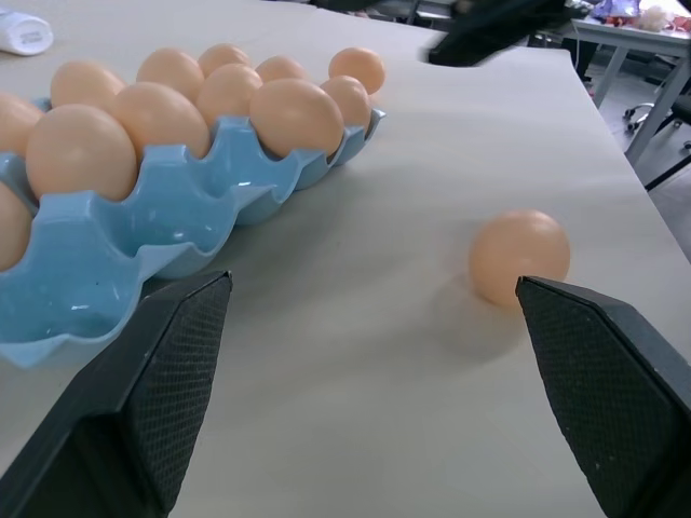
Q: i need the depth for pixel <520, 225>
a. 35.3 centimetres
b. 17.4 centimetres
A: b
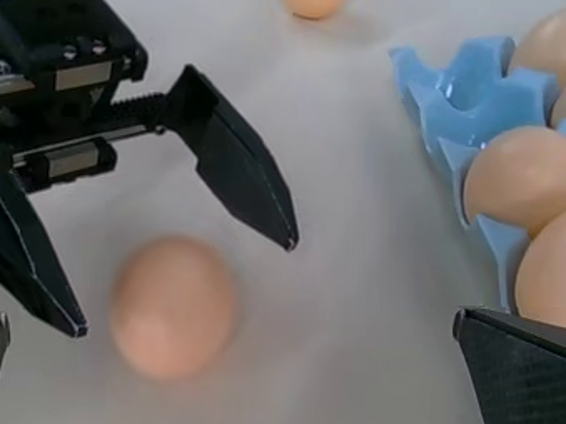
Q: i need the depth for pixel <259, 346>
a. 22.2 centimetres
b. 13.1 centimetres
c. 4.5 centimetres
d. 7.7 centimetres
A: a
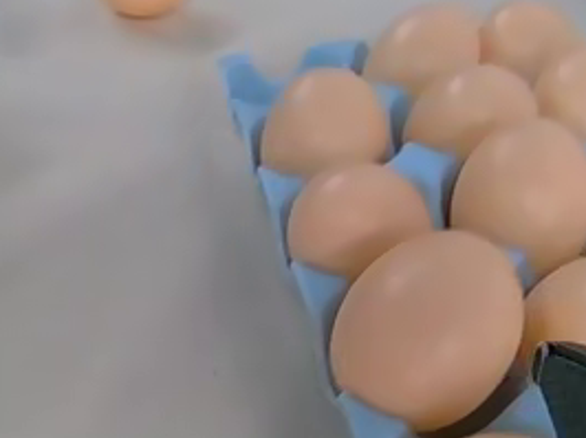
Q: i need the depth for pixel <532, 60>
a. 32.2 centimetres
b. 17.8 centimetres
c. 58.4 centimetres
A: a
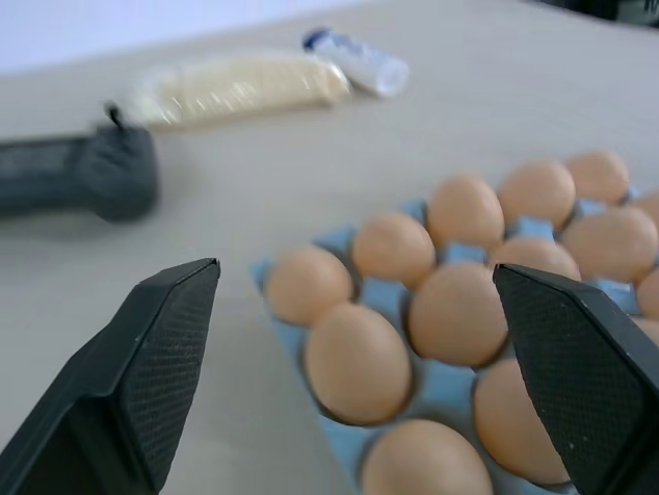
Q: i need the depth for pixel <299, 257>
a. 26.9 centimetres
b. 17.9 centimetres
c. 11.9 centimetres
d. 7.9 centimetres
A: b
